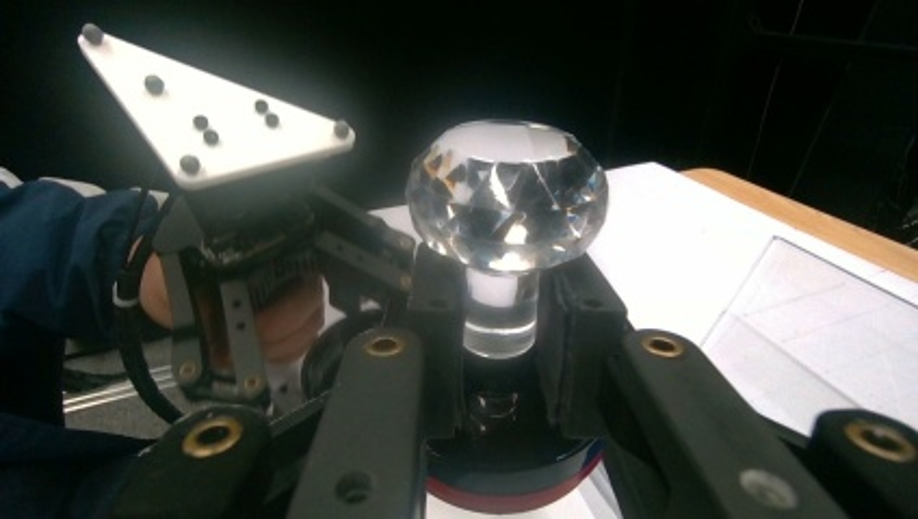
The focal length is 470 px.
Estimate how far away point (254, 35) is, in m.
0.945
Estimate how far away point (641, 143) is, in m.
1.420
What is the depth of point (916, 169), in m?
1.452
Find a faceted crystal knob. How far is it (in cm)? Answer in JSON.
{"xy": [505, 191], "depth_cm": 7.8}
